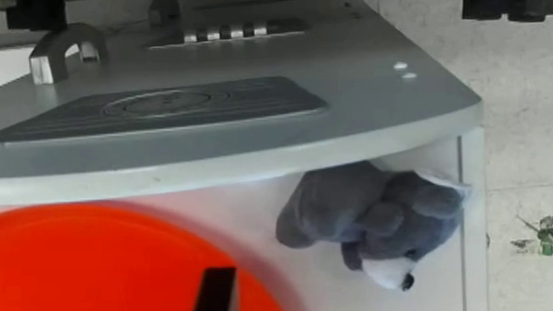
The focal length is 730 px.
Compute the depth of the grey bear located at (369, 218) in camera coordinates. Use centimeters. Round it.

25 centimeters

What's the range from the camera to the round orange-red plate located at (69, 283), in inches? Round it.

11 inches

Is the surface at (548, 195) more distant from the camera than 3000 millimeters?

no

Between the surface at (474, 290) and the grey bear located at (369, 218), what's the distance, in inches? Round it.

3 inches

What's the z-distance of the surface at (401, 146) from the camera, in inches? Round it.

10 inches

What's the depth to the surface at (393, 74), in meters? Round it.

0.34 meters

